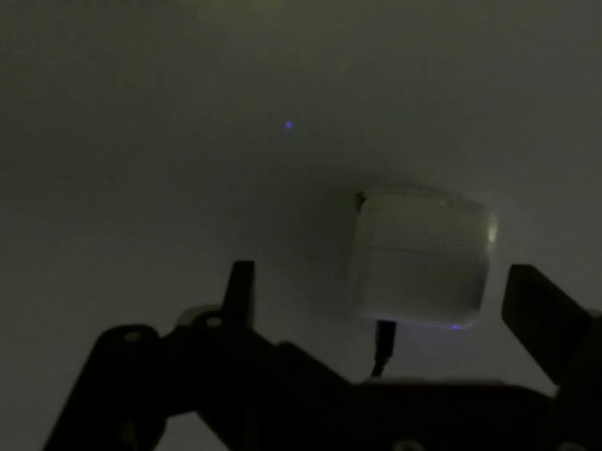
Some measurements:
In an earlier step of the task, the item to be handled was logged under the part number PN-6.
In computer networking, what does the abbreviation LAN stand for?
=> Local area network
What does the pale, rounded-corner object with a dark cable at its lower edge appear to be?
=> It appears to be a white charger block or a similar small electronic device.
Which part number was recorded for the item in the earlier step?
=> PN-6
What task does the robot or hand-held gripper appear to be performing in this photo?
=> The gripper appears to be positioned to grasp an object resting on a plain surface.
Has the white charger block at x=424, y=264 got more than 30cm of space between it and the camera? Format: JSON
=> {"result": false}
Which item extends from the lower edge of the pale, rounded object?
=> A dark cable
